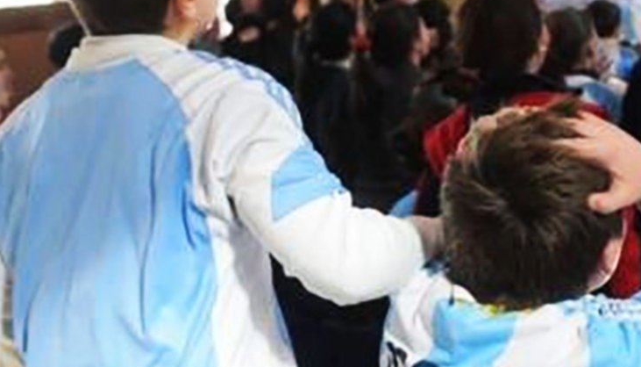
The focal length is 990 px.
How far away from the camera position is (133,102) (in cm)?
98

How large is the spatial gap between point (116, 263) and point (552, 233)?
0.42m

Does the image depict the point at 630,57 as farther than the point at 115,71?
Yes

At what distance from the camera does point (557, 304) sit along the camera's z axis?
98 cm

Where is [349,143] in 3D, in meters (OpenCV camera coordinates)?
(0.09, -0.13, 3.21)

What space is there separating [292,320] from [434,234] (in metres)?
1.33

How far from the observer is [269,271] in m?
1.10

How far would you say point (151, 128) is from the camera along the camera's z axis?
969mm

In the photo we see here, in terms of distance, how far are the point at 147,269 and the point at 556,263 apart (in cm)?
40

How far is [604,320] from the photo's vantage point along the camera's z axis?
974 millimetres

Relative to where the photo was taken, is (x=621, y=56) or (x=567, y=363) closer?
(x=567, y=363)

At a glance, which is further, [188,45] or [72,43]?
[72,43]

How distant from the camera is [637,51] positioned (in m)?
4.38

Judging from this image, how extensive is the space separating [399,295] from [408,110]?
2071 millimetres

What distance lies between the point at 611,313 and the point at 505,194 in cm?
17

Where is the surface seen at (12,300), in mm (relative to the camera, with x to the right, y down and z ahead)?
(-331, 127, 1125)

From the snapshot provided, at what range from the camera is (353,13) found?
3.47 m

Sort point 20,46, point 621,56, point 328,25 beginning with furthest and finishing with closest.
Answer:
point 20,46 > point 621,56 > point 328,25

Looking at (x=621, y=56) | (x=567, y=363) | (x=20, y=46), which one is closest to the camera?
(x=567, y=363)

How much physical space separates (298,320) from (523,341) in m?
1.37

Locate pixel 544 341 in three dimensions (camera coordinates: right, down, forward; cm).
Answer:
(22, 15, 96)

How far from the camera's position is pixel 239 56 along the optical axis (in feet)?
14.0

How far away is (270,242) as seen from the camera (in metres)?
0.94
